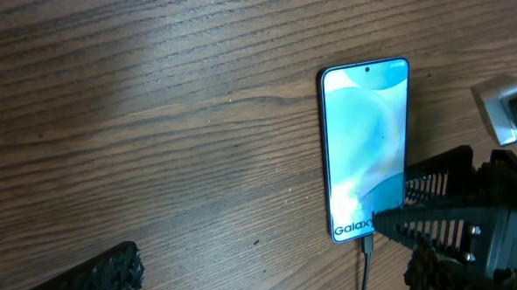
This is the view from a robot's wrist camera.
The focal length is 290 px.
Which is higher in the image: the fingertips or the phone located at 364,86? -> The phone located at 364,86.
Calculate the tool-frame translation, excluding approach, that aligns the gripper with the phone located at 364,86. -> Right 6.6cm and up 2.5cm.
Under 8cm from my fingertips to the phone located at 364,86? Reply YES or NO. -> NO.
